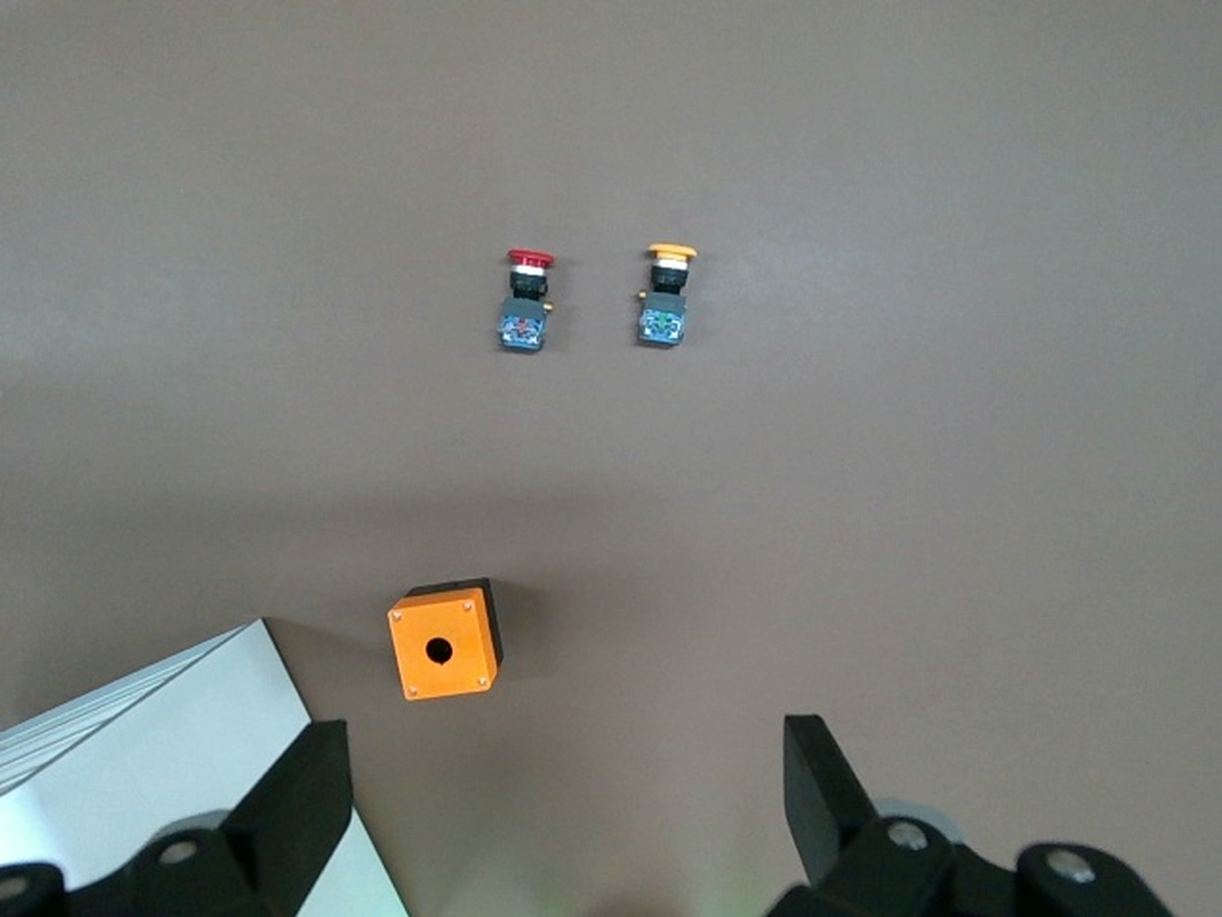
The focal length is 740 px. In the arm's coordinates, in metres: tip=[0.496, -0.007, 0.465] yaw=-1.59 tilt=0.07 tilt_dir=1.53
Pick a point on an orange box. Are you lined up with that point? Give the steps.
Orange box: pixel (443, 625)
Spot straight below the gripper: (633, 468)
Error right in the picture ≈ -0.150 m
Error up in the picture ≈ -0.118 m
Picture right, in the arm's axes = (cos(yaw), sin(yaw)) = (cos(-1.59), sin(-1.59)) = (-0.019, -1.000)
Picture up, in the arm's axes = (-sin(yaw), cos(yaw)) = (1.000, -0.019)
Move = error right × picture right + error up × picture up = -0.150 × (-0.019, -1.000) + (-0.118) × (1.000, -0.019) = (-0.115, 0.152) m
Target = tip + move = (0.496, -0.007) + (-0.115, 0.152) = (0.381, 0.145) m
Distance to move = √((-0.115)² + 0.152²) = 0.191 m
Lined up (within 0.02 m)? 0.191 ≥ 0.02, so no
